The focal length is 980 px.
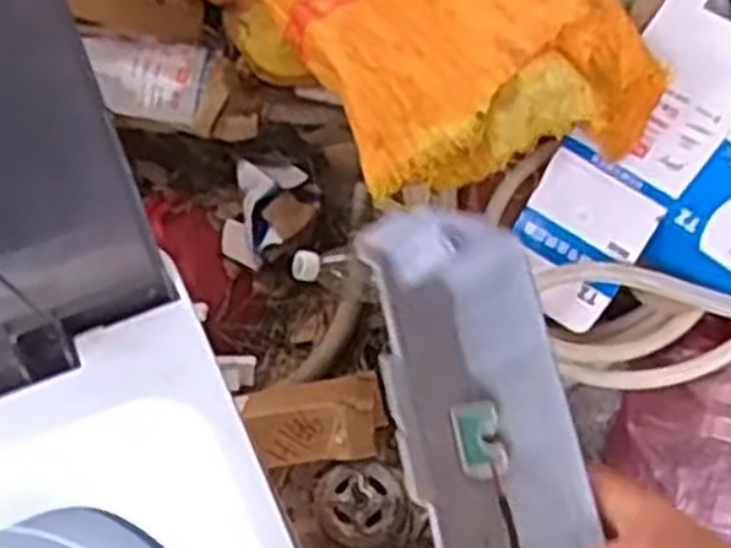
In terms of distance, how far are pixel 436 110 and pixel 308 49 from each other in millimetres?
179

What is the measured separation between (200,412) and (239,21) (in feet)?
3.034

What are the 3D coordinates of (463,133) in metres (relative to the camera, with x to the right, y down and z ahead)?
(0.102, -0.150, 1.083)

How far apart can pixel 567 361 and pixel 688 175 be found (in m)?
0.240

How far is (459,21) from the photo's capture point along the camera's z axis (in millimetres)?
1064

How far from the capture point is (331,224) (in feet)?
4.522

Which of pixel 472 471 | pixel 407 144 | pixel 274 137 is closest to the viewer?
pixel 472 471

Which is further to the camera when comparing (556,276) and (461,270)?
(556,276)

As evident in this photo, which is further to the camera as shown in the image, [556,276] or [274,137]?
[274,137]

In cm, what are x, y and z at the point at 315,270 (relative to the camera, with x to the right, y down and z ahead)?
(-5.6, -0.4, 109.8)

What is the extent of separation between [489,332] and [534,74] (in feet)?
1.839

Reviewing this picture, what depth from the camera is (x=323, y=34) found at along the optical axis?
44.88 inches

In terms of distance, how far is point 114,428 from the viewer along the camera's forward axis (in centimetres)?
53.5

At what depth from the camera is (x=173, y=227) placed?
1329 millimetres

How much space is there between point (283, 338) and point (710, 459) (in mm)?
560

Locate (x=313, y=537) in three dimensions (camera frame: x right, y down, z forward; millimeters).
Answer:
(-64, 324, 1186)

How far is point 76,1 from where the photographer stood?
4.327 feet

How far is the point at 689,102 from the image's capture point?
1100 millimetres

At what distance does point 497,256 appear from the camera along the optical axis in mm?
544

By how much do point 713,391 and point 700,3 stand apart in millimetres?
417

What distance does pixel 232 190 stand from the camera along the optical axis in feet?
4.620

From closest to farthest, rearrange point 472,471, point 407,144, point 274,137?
point 472,471, point 407,144, point 274,137
